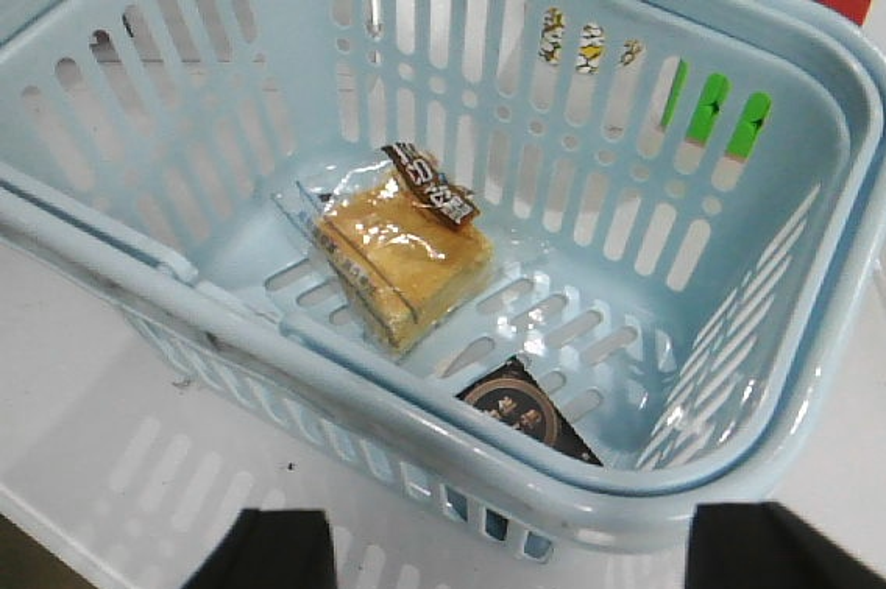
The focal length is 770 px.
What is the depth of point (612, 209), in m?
0.40
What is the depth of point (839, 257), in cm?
23.8
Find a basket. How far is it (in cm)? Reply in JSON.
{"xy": [698, 159], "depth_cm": 35.1}
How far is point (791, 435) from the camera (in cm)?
20.5
